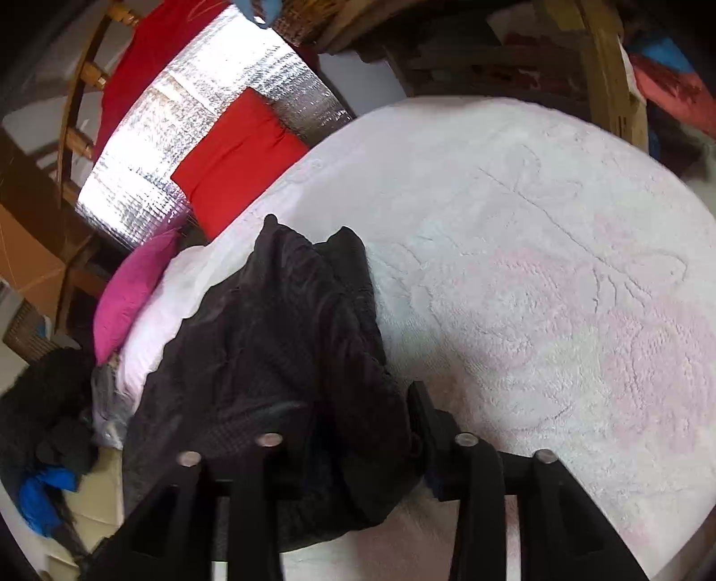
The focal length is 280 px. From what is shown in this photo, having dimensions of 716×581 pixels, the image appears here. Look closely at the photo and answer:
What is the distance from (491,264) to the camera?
0.158m

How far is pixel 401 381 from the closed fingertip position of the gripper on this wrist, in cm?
3.6

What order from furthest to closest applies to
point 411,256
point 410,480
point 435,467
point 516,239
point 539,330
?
point 411,256, point 516,239, point 539,330, point 410,480, point 435,467

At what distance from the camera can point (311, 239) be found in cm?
29.6

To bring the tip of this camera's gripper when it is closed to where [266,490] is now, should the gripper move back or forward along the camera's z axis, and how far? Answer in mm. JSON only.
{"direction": "back", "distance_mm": 71}

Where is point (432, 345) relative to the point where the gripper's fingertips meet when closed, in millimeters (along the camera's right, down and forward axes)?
(40, -18, 27)

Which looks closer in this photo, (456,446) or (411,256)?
(456,446)

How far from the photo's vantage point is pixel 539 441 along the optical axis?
0.099 metres

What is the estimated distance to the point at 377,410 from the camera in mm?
105

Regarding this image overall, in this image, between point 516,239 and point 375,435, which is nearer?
point 375,435

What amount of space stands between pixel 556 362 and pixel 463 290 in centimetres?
7.2

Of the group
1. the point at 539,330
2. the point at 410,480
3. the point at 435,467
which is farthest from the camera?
the point at 539,330

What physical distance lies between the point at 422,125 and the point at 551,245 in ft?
0.943

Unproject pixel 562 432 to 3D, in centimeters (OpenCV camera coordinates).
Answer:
(9.4, 5.6, 9.4)

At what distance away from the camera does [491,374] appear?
12.8cm

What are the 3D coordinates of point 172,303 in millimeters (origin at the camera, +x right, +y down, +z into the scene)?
(-459, -24, 558)

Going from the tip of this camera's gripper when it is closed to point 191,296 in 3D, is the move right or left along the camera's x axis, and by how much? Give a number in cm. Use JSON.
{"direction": "left", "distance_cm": 39.5}

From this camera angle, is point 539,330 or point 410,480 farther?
point 539,330

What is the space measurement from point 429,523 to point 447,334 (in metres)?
0.107

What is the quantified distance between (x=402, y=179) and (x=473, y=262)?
0.471ft

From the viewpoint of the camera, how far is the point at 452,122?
0.916 ft

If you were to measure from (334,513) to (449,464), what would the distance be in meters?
0.064

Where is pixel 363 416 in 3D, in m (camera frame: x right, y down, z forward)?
(0.001, 0.042, 0.108)

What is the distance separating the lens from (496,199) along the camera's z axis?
178mm

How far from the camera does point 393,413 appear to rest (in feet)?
0.333

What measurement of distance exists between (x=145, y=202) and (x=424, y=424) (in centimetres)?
116.0

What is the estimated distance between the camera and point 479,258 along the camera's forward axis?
0.541 ft
